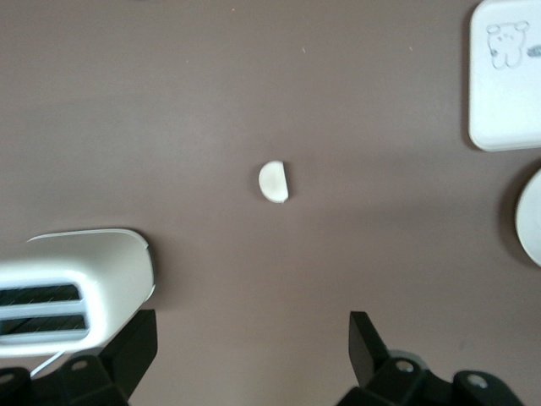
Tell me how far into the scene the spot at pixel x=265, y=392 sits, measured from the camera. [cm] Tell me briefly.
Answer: Looks like 59.2 cm.
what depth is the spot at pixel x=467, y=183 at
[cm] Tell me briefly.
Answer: Looks like 52.1 cm.
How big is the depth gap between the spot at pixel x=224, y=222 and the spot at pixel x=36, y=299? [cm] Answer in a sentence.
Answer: The spot at pixel x=224, y=222 is 11.2 cm farther back.
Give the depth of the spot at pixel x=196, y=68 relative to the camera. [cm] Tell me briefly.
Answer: Depth: 50.2 cm.
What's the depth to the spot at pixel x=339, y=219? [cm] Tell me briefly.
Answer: 53.6 cm from the camera.
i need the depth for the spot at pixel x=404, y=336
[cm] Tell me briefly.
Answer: Estimated at 56.7 cm.
